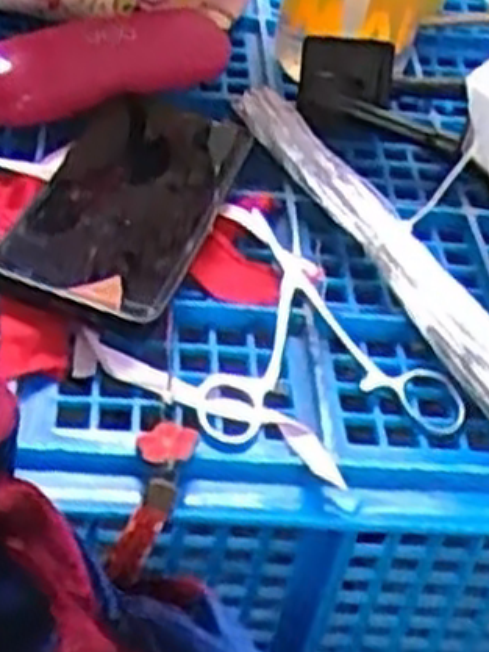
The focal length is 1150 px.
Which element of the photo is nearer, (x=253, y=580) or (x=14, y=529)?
(x=14, y=529)

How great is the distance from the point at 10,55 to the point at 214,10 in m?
0.128

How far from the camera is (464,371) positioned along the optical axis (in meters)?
0.501

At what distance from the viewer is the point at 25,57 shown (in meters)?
0.591

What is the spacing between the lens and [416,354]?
51.7 centimetres

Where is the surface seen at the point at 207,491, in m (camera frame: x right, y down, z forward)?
(-0.015, 0.064, 0.452)

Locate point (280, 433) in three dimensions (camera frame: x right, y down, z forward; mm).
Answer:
(14, 43, 471)

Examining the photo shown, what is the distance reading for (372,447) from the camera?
1.552ft

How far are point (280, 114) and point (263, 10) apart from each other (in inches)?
5.71

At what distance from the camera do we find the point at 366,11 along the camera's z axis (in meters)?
0.660

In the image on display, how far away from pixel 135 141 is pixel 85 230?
0.223 feet

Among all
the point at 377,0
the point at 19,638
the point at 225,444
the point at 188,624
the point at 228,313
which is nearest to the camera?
the point at 19,638

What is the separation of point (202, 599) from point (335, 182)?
23.6 centimetres

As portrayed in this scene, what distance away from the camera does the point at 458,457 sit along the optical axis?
47.6cm

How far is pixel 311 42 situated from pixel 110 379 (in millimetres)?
265

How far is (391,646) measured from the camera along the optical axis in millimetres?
536

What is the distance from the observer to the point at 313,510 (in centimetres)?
45.3

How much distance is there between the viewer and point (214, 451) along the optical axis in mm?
463

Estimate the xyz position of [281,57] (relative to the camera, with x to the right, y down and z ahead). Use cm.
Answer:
(2.2, -16.0, 68.1)

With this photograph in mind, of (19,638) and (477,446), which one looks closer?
(19,638)

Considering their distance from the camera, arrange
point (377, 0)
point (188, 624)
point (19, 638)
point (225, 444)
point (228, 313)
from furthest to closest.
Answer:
point (377, 0) → point (228, 313) → point (225, 444) → point (188, 624) → point (19, 638)

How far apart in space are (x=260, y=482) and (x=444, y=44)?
36.9 cm

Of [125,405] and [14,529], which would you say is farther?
[125,405]
